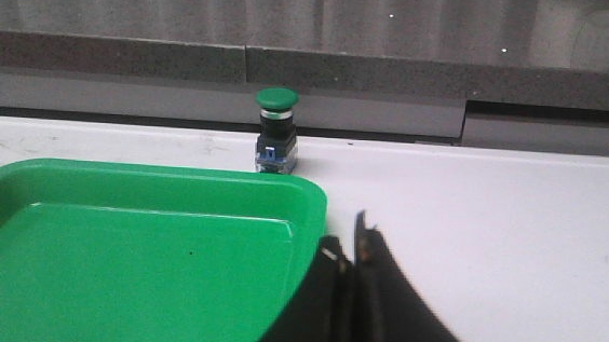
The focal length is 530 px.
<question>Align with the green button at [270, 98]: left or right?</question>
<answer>left</answer>
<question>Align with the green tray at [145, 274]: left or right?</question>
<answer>left</answer>
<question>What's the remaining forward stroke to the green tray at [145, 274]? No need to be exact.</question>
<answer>20 centimeters</answer>
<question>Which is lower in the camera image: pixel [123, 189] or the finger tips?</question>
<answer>the finger tips</answer>
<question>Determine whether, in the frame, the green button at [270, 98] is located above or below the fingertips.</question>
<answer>above</answer>
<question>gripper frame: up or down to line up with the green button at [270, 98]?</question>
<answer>down</answer>
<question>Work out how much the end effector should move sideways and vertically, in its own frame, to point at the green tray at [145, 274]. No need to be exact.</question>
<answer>14 centimeters left and 15 centimeters down</answer>
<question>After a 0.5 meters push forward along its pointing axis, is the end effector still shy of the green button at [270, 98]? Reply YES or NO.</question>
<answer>NO</answer>
